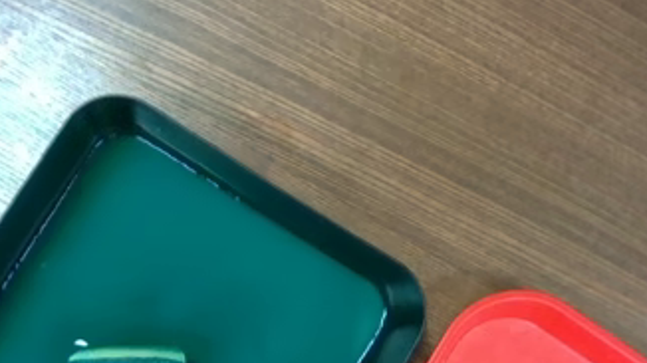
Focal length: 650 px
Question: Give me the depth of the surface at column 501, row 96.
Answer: 37.9 cm.

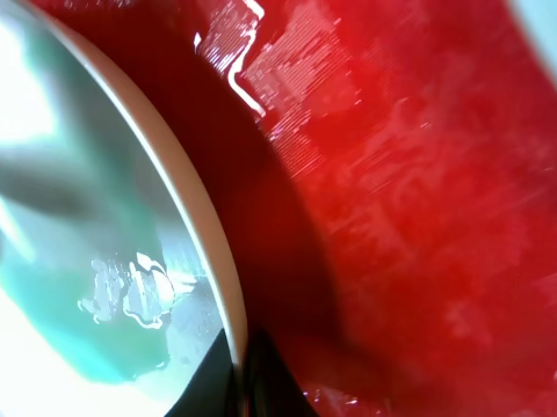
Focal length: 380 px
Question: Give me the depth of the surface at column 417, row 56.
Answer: 6.7 cm.

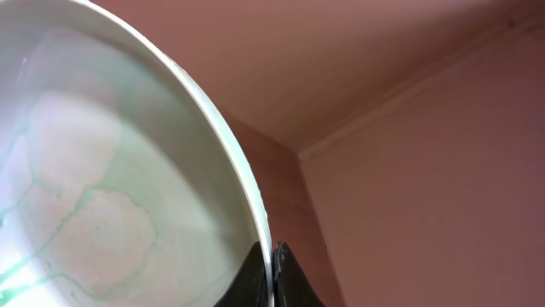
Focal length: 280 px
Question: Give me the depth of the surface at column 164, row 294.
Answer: 11.9 cm.

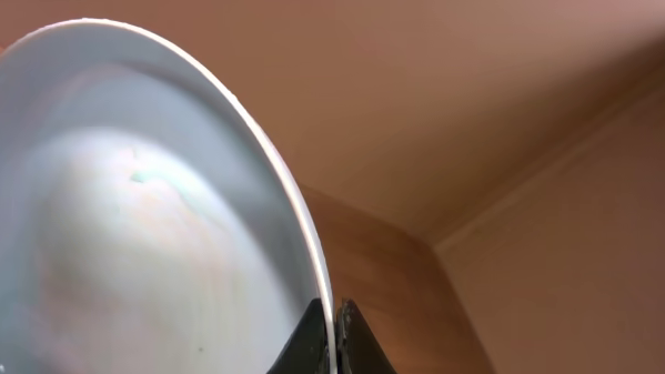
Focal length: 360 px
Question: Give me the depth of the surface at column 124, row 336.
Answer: 12.9 cm.

